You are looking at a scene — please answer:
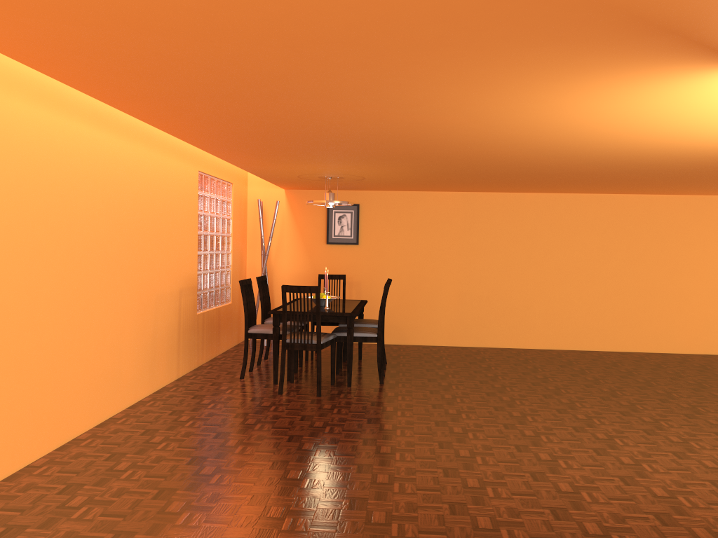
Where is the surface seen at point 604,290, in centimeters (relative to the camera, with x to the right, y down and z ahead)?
(267, 23, 677)

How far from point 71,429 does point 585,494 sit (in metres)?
2.66

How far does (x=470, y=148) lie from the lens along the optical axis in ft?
12.8

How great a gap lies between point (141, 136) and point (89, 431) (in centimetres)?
194

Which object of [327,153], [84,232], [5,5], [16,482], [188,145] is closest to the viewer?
[5,5]

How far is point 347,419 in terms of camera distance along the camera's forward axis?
3.91 meters

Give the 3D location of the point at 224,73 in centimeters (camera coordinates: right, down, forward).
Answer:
(-49, -72, 228)

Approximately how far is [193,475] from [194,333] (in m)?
2.56

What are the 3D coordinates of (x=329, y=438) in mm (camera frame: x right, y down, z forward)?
(-165, 959, 3520)

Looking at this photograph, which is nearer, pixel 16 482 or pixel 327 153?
pixel 16 482

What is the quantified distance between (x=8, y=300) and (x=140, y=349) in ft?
4.92

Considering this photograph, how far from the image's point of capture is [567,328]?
6.82 m

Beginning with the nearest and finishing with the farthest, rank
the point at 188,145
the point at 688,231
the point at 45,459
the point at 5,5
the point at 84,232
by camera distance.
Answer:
the point at 5,5 → the point at 45,459 → the point at 84,232 → the point at 188,145 → the point at 688,231

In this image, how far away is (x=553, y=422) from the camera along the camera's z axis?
12.9ft

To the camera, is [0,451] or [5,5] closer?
[5,5]

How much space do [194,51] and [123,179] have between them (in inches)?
84.2

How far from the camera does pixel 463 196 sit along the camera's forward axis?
6.85m

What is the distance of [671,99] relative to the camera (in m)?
2.53

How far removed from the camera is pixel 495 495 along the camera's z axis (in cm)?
275

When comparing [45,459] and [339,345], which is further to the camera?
[339,345]

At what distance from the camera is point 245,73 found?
2284 mm

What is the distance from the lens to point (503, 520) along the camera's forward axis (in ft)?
8.21

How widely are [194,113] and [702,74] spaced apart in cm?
216
